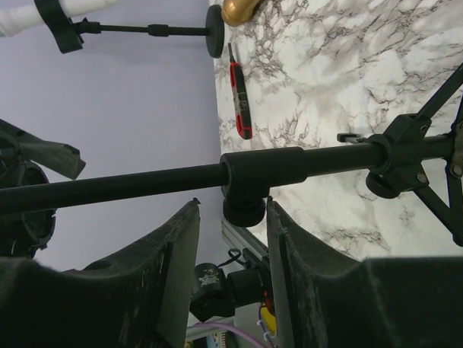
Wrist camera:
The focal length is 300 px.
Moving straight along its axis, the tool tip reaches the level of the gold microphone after 0.378 m.
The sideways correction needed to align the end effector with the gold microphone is 0.002 m right.
